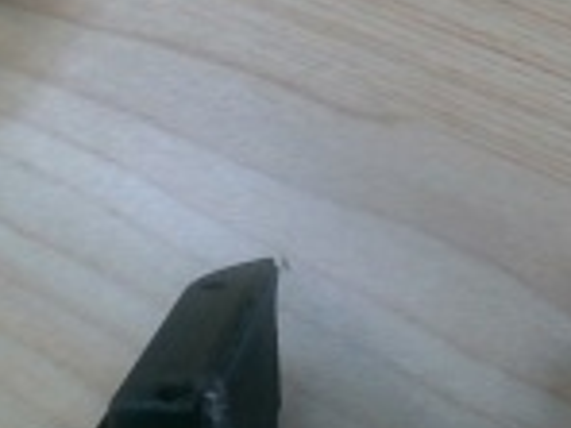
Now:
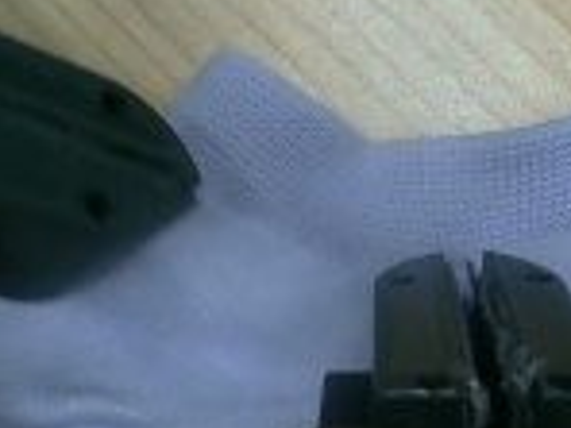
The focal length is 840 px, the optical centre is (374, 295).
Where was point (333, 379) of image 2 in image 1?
on the gripper
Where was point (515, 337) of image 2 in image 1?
on the gripper
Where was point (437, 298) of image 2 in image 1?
on the gripper
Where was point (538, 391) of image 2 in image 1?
on the gripper
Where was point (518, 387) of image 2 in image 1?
on the gripper
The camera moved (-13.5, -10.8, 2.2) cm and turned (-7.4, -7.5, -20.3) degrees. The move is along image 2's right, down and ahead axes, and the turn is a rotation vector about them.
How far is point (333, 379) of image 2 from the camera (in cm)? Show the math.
In image 1: it moves with the camera, so can't triangulate
Depth by eye ≈ 8.4 cm
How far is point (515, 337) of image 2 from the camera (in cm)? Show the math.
In image 1: it moves with the camera, so can't triangulate
Depth by eye ≈ 8.2 cm
